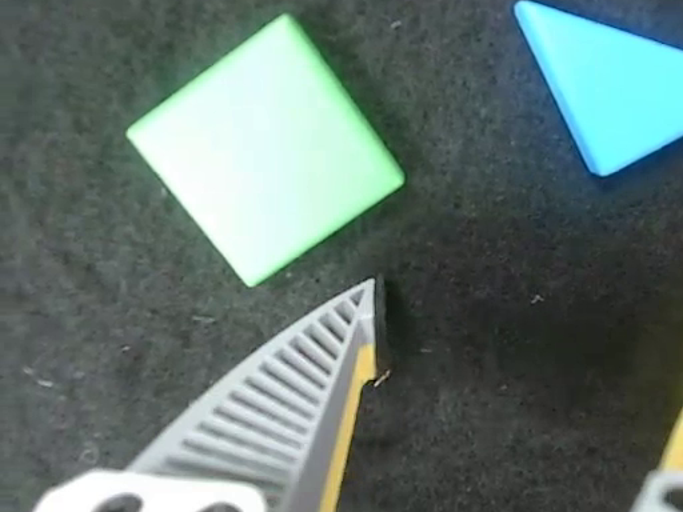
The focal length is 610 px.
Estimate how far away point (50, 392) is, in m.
0.13
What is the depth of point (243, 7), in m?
0.11
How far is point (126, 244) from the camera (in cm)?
11.9
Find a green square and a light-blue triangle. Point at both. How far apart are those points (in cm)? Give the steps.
Green square: pixel (268, 150), depth: about 10.6 cm
Light-blue triangle: pixel (627, 88), depth: about 10.6 cm
Difference in the image plane: about 6.3 cm
Depth difference = 10.6 - 10.6 = 0.0 cm
Total distance = sqrt(difference in the image plane^2 + depth difference^2) = sqrt(6.3^2 + 0.0^2) = 6.3 cm
